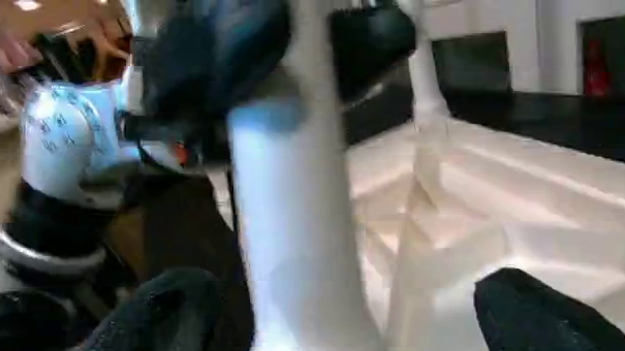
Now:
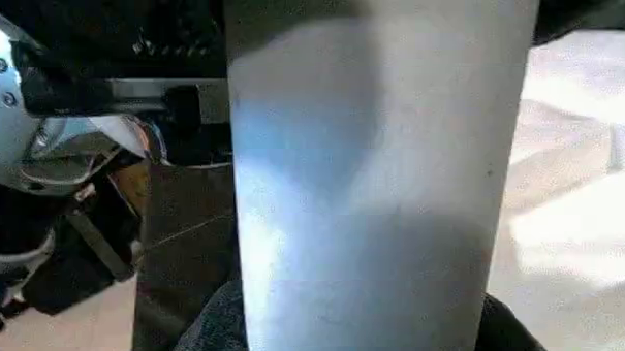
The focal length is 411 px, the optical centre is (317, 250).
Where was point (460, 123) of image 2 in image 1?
[325, 339]
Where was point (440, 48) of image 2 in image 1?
[314, 317]
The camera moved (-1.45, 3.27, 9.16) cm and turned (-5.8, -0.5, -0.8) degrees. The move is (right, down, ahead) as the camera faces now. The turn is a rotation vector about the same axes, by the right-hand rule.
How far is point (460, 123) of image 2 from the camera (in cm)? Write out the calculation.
Same point in image 1: (325, 339)
Lens distortion: small
With the camera's turn undone = (325, 339) rotated by (5.8, 0.5, 0.8) degrees = (327, 296)
Disparity in y = 296 − 123 = 173 px
Pixels from centre = 296 − 250 = 46 px
Depth = (focal length × move down − pixels from centre × move ahead) ÷ disparity = (411 × 3.27 − 46 × 9.16) ÷ 173 = (1343.97 − 421.36) ÷ 173 = 922.61 ÷ 173 = 5.3 cm
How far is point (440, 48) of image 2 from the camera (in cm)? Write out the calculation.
Same point in image 1: (314, 317)
Lens distortion: small
With the camera's turn undone = (314, 317) rotated by (5.8, 0.5, 0.8) degrees = (317, 275)
Disparity in y = 275 − 48 = 227 px
Pixels from centre = 275 − 250 = 25 px
Depth = (focal length × move down − pixels from centre × move ahead) ÷ disparity = (411 × 3.27 − 25 × 9.16) ÷ 227 = (1343.97 − 229) ÷ 227 = 1114.97 ÷ 227 = 4.9 cm
